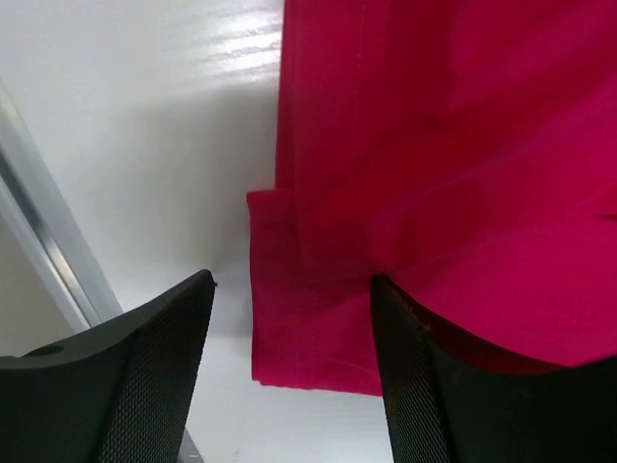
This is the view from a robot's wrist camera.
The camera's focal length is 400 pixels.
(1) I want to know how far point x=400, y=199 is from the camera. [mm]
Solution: Close to 131 millimetres.
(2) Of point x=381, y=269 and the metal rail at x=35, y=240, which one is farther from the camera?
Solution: It would be the metal rail at x=35, y=240.
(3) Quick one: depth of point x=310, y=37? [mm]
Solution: Approximately 111 millimetres.
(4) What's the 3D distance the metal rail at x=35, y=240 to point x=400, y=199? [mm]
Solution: ~155 millimetres
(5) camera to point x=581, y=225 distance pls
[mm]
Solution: Around 132 millimetres.
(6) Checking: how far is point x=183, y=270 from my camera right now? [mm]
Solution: The depth is 154 millimetres.
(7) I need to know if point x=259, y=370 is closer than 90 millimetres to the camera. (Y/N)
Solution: N
